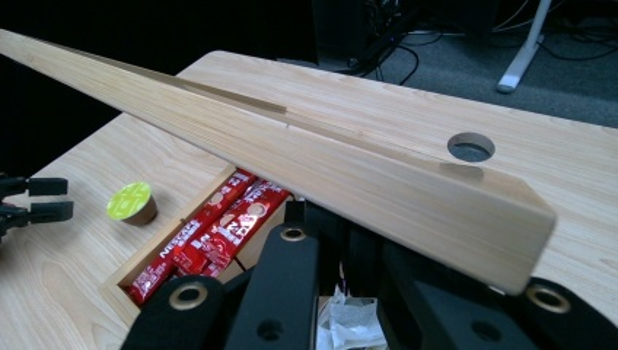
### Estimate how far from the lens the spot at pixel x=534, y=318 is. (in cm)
Its depth is about 5 centimeters.

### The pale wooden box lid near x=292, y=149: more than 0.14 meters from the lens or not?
no

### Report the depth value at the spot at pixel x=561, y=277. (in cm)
25 centimeters or so.

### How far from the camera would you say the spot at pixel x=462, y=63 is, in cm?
Approximately 155 centimeters.

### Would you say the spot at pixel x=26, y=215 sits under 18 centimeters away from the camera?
no

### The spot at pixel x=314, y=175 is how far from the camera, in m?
Somewhere near 0.07 meters.

